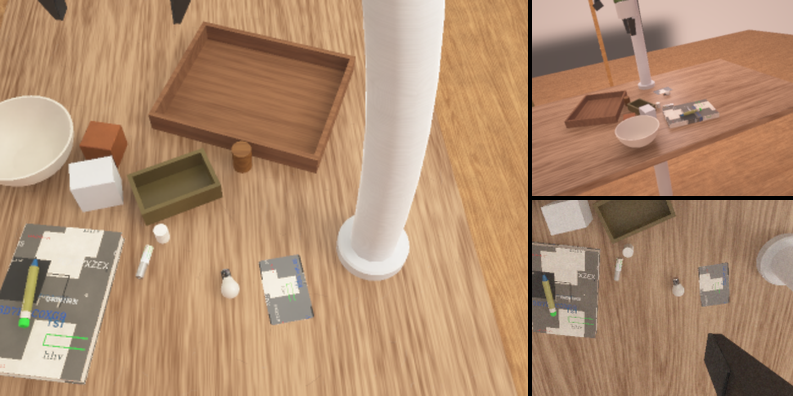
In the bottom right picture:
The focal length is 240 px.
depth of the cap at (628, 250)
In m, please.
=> That's 0.403 m.
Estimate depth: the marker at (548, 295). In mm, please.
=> That's 428 mm.
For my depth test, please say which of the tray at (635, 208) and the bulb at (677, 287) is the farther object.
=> That would be the bulb.
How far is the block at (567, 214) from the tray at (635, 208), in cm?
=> About 10.9 cm, straight-line.
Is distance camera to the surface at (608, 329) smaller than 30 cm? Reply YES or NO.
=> NO
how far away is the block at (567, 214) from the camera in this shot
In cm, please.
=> I'd say 33.2 cm.
